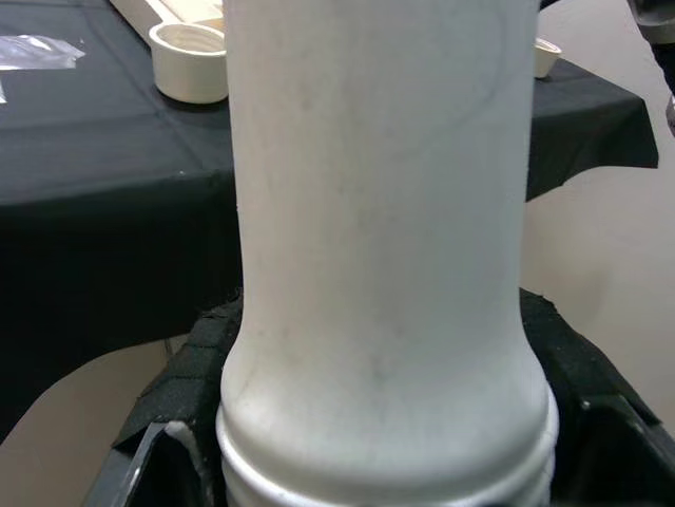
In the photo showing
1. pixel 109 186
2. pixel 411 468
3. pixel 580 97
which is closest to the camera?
pixel 411 468

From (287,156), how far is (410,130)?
16mm

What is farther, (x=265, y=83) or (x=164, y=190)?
(x=164, y=190)

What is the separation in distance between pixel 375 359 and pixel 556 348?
1.33 inches

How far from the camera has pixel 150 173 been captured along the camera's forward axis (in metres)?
0.279

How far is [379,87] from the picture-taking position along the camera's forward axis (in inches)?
2.00

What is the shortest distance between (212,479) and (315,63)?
6.0 cm

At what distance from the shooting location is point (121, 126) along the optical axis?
12.43 inches

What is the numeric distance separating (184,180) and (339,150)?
0.835 feet

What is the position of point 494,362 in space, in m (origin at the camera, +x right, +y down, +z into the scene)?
(0.021, 0.015, 0.058)

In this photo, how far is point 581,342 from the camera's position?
0.229 ft

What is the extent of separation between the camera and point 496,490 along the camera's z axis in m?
0.056

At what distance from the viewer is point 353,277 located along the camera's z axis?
0.055 m

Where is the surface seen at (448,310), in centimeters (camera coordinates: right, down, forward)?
(1.4, 0.7, 5.6)

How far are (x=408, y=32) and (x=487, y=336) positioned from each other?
3.9 centimetres

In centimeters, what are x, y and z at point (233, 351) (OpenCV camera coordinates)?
(-1.6, 1.5, 6.5)

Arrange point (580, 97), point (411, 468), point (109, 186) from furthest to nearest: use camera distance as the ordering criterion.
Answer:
point (580, 97) > point (109, 186) > point (411, 468)

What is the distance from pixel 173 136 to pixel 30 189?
104mm

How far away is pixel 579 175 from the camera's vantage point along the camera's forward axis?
36.00 inches

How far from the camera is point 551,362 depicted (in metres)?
0.068

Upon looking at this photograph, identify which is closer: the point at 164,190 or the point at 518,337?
the point at 518,337

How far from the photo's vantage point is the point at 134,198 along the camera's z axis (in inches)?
10.49
